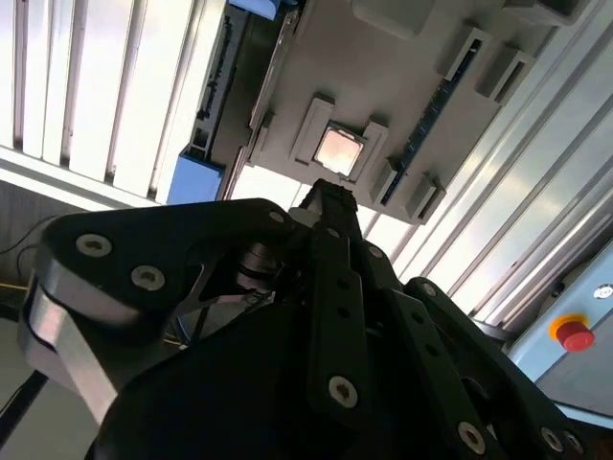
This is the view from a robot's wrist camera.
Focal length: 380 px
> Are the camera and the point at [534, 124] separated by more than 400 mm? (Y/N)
N.
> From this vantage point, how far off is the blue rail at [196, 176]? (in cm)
Around 16.8 cm.
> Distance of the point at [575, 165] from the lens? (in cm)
Around 32.8 cm.
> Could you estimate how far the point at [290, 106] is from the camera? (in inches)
Around 11.7 in.
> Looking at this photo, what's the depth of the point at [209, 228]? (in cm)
Around 9.4 cm.
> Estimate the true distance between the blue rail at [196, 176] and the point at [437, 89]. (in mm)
Around 208 mm.
